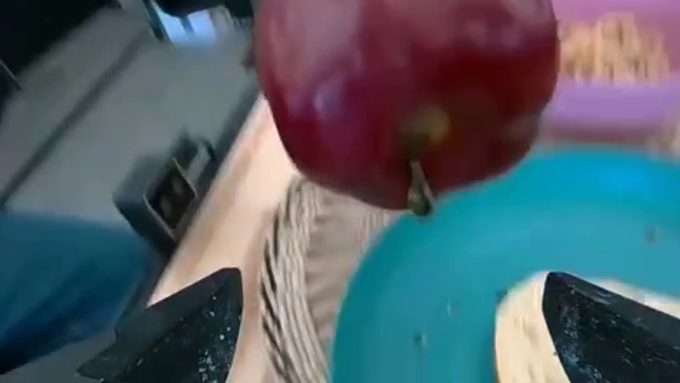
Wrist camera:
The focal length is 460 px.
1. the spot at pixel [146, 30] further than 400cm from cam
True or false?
False
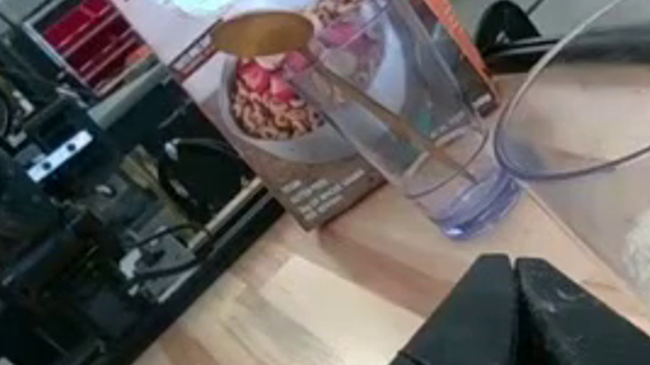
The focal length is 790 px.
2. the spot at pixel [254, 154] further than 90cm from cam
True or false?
False
